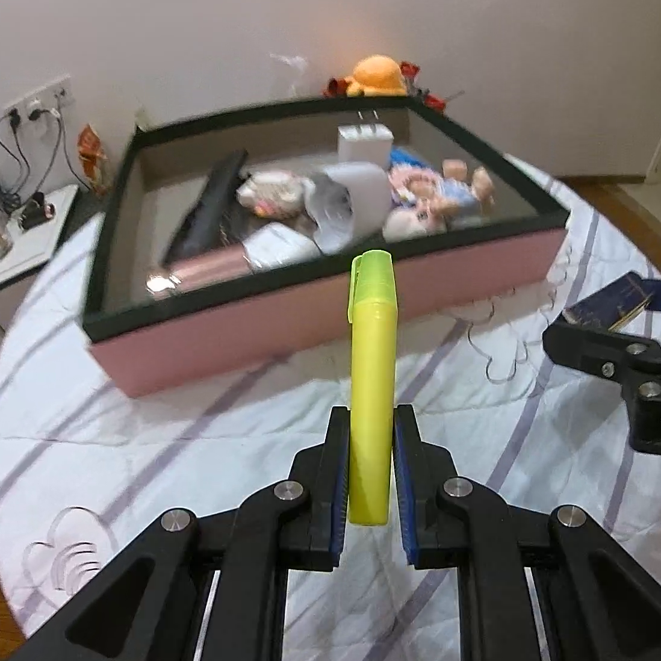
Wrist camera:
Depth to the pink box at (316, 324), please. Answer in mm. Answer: about 183 millimetres
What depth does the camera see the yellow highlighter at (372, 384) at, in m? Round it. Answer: about 0.11 metres
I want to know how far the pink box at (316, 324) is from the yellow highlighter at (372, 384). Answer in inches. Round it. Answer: about 3 inches
